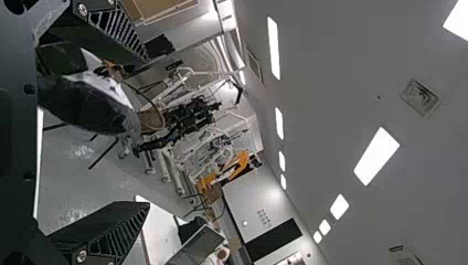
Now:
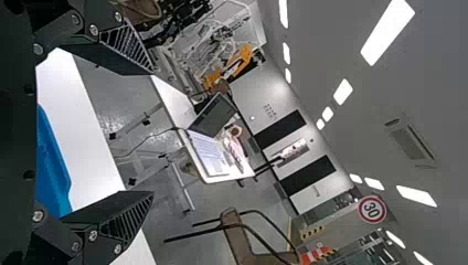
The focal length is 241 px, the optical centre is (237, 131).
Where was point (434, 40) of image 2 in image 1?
[423, 170]
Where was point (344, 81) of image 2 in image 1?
[340, 196]
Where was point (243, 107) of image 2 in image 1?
[236, 211]
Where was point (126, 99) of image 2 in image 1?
hidden
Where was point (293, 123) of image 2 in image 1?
[288, 232]
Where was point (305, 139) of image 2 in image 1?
[301, 253]
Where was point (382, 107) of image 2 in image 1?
[382, 229]
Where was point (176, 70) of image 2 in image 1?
[171, 171]
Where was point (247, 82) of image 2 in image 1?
[242, 185]
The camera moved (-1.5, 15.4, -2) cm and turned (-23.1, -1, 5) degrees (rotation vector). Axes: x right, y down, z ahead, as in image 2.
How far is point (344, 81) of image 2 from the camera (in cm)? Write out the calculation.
Same point in image 1: (340, 196)
Lens distortion: small
Without the rotation = (340, 196) rotated by (23.1, 1, -5) degrees = (344, 88)
Disparity in y = 88 - 81 = 7 px, too small to triangulate
Depth ≈ 453.1 cm
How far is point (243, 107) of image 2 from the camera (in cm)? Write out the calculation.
Same point in image 1: (236, 211)
Lens distortion: small
Without the rotation = (236, 211) rotated by (23.1, 1, -5) degrees = (243, 111)
Disparity in y = 111 - 107 = 4 px, too small to triangulate
Depth ≈ 849.4 cm
